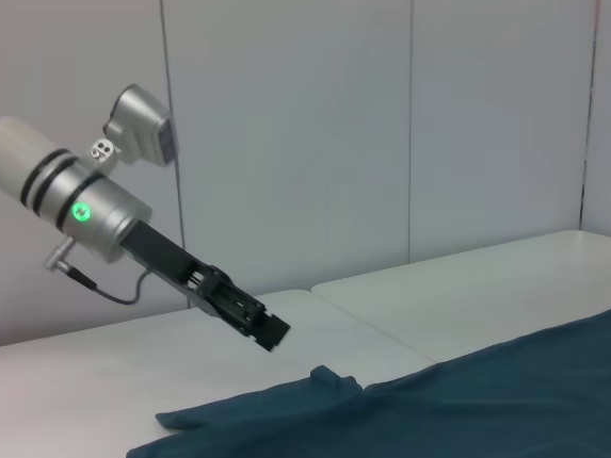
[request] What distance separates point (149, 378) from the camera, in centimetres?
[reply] Close to 71.5 centimetres.
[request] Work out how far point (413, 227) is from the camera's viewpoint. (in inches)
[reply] Depth: 42.6 inches.
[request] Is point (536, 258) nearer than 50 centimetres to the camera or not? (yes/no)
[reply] no
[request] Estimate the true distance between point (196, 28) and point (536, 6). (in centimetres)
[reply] I'd say 57.6 centimetres.
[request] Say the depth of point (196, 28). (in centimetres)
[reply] Point (196, 28) sits about 84.9 centimetres away.
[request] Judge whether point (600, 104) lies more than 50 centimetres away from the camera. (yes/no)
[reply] yes
